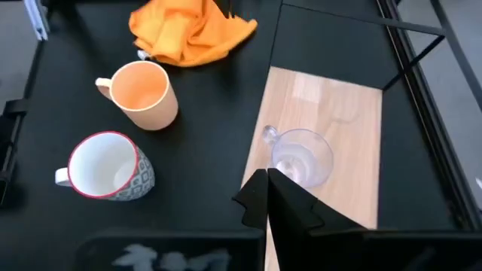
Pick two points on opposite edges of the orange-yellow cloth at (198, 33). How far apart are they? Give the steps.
Physical size ~ 23.9 cm
Edges: (133, 33), (251, 33)
Size in pixels = 251 - 133 = 118 px
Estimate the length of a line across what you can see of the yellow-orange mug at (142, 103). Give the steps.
Physical size ~ 10.8 cm
Edges: (124, 66), (155, 129)
Size in pixels = sqrt((155 - 124)**2 + (129 - 66)**2) = 70 px
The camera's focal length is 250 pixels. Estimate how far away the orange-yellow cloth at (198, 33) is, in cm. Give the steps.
Depth = focal length * physical size / size in pixels = 250 * 23.9 / 118 = 50.6 cm
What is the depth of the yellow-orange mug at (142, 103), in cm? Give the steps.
Depth = focal length * physical size / size in pixels = 250 * 10.8 / 70 = 38.6 cm
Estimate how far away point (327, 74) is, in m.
0.480
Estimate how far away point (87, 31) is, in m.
0.505
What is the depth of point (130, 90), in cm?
39.0
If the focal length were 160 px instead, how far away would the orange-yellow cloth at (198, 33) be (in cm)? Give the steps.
Depth = focal length * physical size / size in pixels = 160 * 23.9 / 118 = 32.4 cm
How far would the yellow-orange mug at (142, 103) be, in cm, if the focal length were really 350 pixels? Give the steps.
Depth = focal length * physical size / size in pixels = 350 * 10.8 / 70 = 54.0 cm
